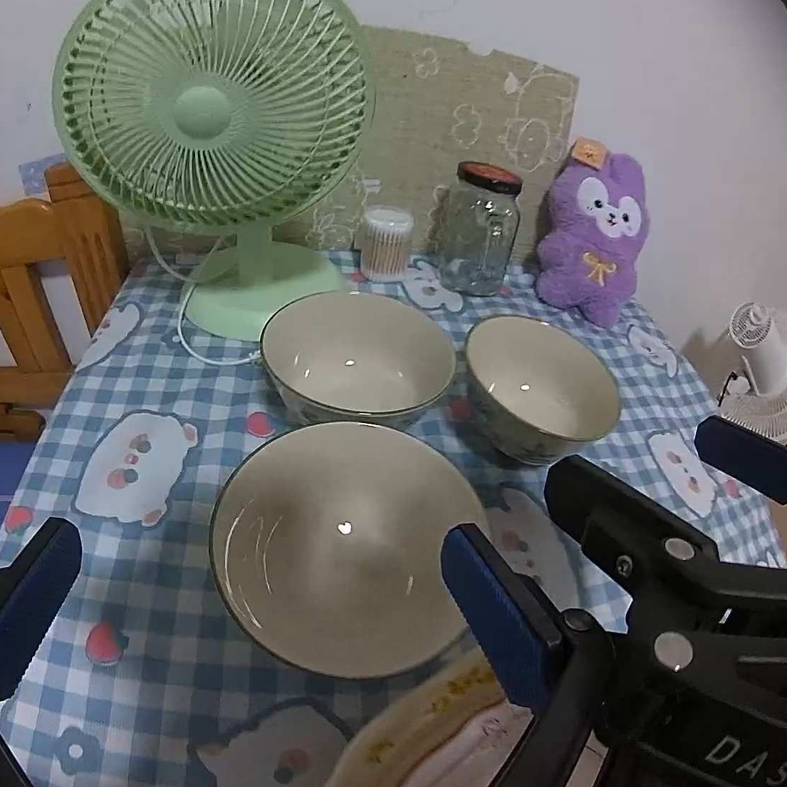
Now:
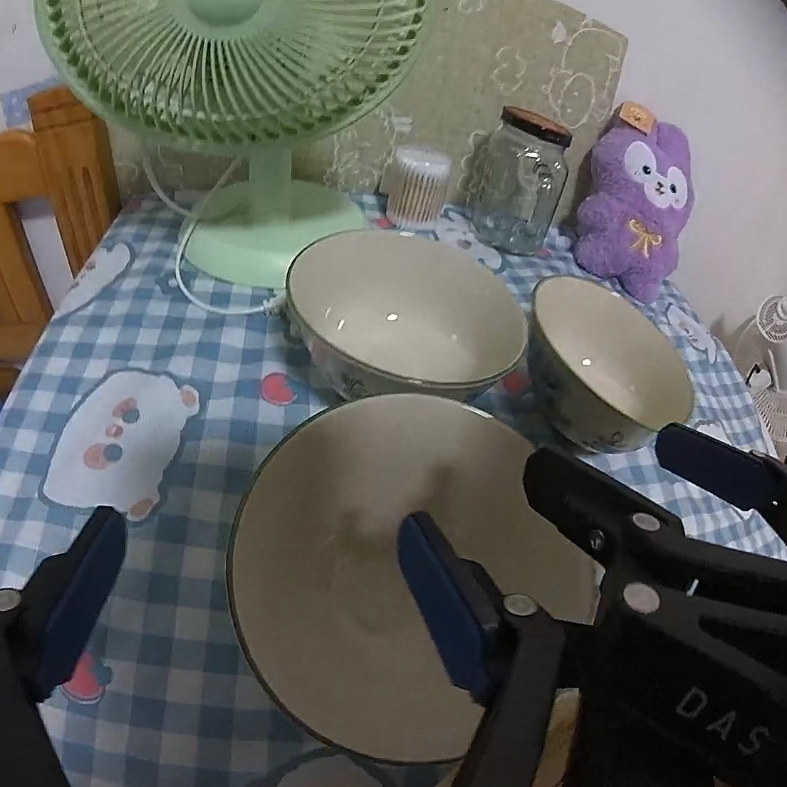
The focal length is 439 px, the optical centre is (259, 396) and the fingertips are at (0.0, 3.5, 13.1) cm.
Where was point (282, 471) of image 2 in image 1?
[243, 485]
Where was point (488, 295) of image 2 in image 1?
[426, 340]
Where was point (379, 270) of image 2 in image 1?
[335, 327]
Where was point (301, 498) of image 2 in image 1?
[262, 500]
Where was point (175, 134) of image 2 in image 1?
[172, 219]
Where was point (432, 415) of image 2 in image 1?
[362, 438]
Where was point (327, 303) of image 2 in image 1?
[294, 356]
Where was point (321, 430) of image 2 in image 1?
[270, 453]
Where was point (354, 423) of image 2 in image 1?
[296, 447]
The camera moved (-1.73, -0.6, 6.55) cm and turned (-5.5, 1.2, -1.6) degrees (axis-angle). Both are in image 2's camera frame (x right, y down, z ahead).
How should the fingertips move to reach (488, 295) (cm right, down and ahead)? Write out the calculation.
In image 1: (426, 340)
Lens distortion: too large to triangulate
Depth by eye ≈ 21.8 cm
Right of the camera ≈ 12.9 cm
Down from the camera ≈ -5.7 cm
From the fingertips = (right, down, depth) − fingertips = (12.9, -5.7, 21.8) − (0.0, 3.5, 13.1) = (12.9, -9.2, 8.7) cm
Is that point where the fingertips would close? no
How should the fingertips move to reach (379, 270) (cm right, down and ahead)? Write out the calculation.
In image 1: (335, 327)
Lens distortion: too large to triangulate
Depth by eye ≈ 24.5 cm
Right of the camera ≈ 7.1 cm
Down from the camera ≈ -7.5 cm
From the fingertips = (right, down, depth) − fingertips = (7.1, -7.5, 24.5) − (0.0, 3.5, 13.1) = (7.1, -11.0, 11.4) cm
Is that point where the fingertips would close? no
